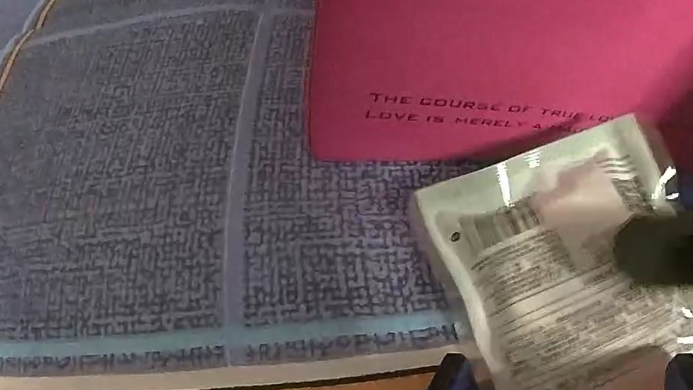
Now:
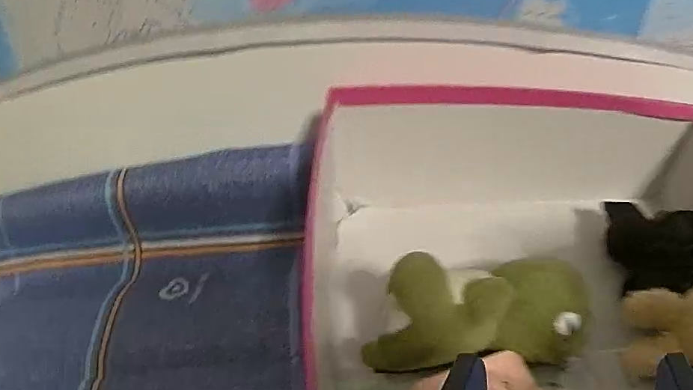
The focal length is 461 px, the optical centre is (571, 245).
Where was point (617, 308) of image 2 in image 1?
hidden
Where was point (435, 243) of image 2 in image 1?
out of view
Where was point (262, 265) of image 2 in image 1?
out of view
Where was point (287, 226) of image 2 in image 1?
out of view
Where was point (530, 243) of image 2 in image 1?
out of view
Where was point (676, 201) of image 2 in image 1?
out of view
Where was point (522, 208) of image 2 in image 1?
out of view
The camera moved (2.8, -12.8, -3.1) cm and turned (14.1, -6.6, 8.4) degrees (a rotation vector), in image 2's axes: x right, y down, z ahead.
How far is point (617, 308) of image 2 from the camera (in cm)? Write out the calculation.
Same point in image 1: hidden, so can't triangulate
Depth by eye ≈ 32.2 cm
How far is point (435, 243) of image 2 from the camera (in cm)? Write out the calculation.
Same point in image 1: out of view, so can't triangulate
Depth by eye ≈ 32.1 cm
